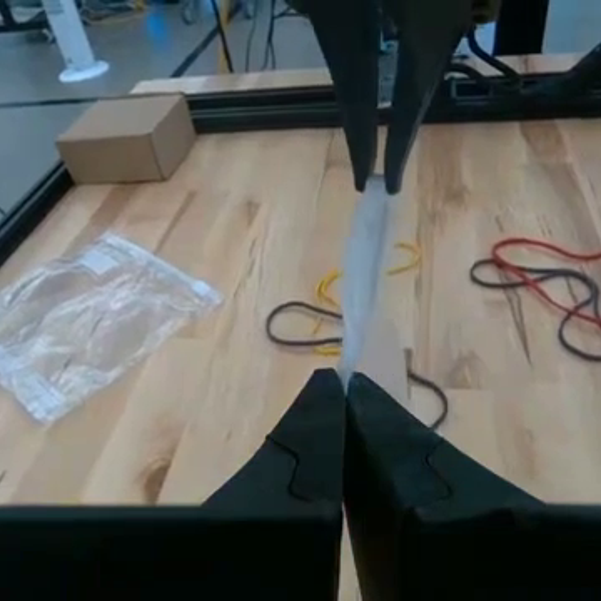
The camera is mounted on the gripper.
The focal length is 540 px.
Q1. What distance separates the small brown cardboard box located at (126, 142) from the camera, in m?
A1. Somewhere near 0.535 meters.

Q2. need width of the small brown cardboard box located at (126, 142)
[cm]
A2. Looks like 14.2 centimeters.

